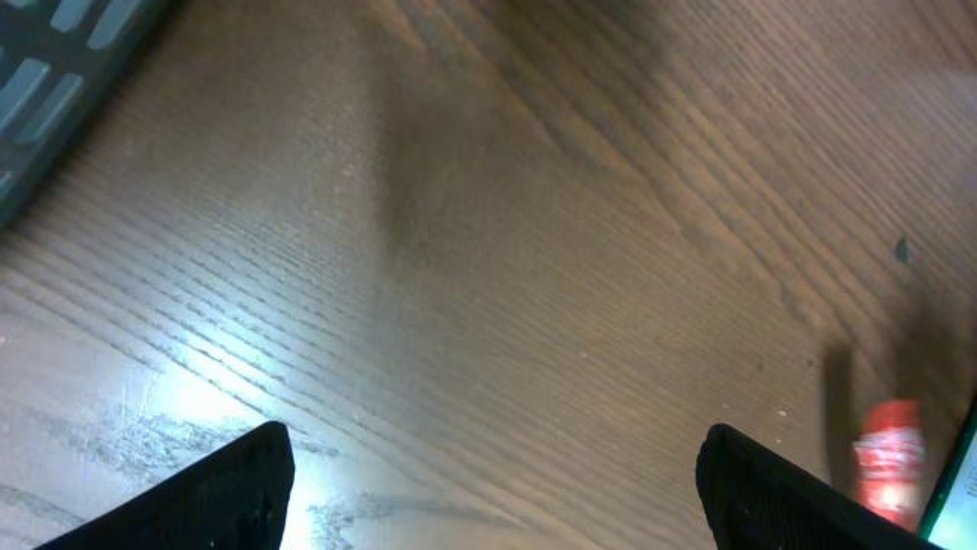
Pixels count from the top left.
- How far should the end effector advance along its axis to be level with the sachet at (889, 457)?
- 17.8 centimetres
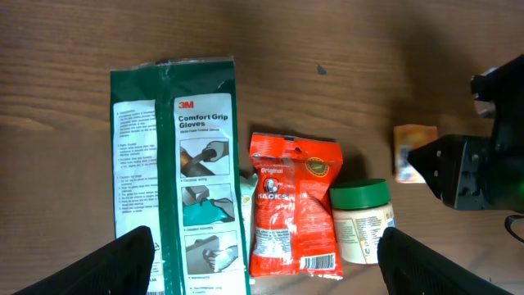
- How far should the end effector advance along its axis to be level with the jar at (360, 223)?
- 14.5 centimetres
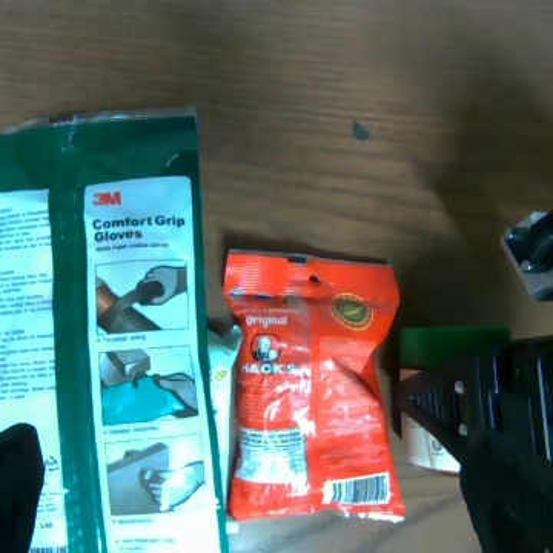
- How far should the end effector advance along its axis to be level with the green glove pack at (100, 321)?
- 16.0 centimetres
